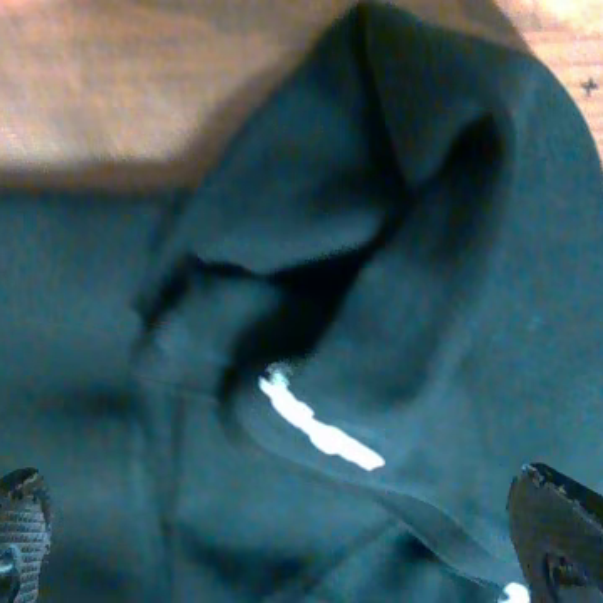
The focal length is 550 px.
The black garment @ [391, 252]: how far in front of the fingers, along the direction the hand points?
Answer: 0.081 metres.
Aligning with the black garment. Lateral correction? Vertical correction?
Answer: Right by 0.033 metres, up by 0.015 metres.
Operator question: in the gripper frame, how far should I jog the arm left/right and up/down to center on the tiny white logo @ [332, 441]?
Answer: Right by 0.015 metres, down by 0.035 metres.
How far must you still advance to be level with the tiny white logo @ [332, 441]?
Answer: 0.055 metres.
